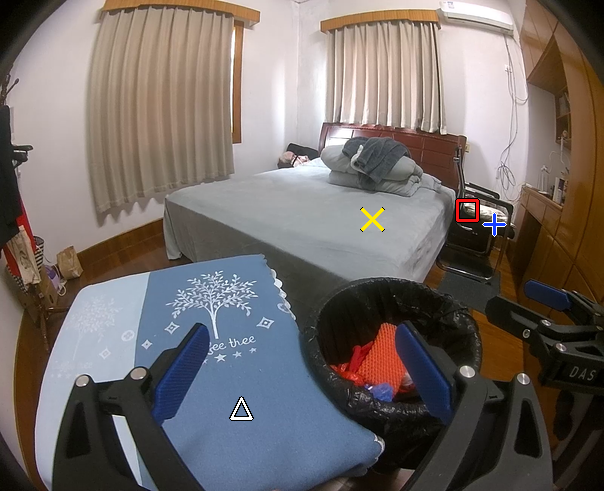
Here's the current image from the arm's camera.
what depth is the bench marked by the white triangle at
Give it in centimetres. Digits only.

26.1

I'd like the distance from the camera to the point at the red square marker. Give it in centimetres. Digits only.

127.8

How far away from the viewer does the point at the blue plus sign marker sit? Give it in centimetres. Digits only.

115.3

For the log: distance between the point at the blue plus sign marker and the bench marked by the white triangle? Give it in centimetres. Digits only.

170.4

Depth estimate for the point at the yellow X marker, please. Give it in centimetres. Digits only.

101.5

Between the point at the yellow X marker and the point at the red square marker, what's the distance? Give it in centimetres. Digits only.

87.9

